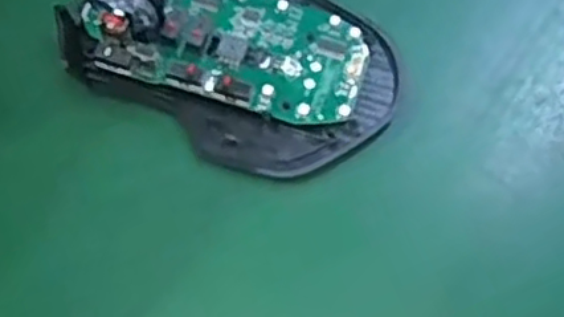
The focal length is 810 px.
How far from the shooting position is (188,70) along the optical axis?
0.869ft

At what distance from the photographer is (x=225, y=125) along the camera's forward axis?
10.61 inches

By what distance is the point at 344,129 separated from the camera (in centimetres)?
27.2

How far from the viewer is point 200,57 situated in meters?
0.274

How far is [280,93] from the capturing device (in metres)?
0.271

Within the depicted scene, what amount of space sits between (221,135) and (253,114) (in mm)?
13

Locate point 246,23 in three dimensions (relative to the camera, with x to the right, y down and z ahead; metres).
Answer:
(-0.013, -0.048, 0.283)

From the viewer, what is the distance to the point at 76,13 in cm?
28.0

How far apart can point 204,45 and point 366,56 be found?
56 millimetres

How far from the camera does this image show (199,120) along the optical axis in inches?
10.63

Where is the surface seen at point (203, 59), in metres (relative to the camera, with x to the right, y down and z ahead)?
(-0.027, -0.034, 0.273)

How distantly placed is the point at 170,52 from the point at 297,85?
4.4cm

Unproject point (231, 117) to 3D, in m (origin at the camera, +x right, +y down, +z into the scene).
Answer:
(-0.017, -0.014, 0.270)

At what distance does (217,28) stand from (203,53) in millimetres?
12

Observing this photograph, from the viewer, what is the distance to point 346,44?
0.281 m

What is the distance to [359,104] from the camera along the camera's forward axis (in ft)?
0.901
